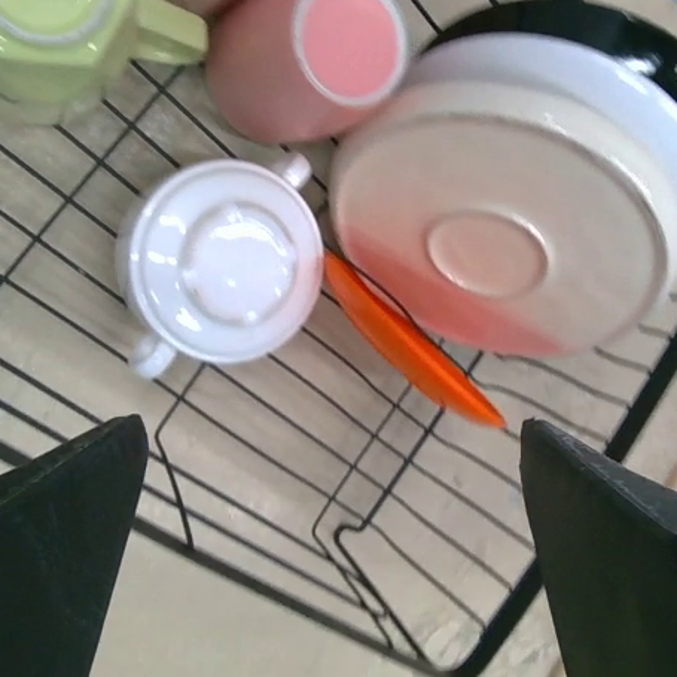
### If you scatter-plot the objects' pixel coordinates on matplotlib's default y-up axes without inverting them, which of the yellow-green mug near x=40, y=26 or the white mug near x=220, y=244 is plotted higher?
the white mug

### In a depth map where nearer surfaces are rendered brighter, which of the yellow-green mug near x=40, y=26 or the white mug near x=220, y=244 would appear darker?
the white mug

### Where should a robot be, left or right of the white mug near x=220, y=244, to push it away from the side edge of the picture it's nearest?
left

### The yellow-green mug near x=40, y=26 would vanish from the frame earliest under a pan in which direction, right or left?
right

